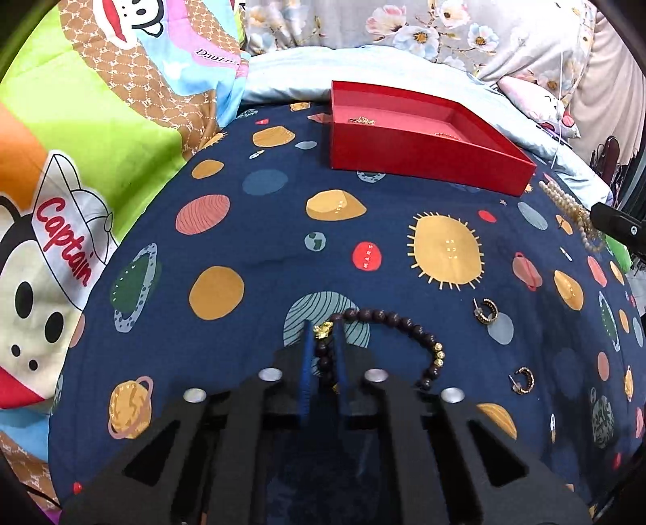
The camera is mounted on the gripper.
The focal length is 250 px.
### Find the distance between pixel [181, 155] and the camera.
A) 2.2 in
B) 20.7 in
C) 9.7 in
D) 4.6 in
C) 9.7 in

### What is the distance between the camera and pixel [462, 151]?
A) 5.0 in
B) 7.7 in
B) 7.7 in

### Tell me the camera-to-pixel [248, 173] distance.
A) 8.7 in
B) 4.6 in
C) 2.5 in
A) 8.7 in

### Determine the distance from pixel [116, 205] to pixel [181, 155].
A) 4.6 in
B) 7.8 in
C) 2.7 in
A) 4.6 in

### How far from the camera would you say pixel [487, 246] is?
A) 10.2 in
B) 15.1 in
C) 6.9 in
C) 6.9 in

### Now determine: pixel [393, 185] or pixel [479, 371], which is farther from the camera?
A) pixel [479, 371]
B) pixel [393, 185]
B) pixel [393, 185]

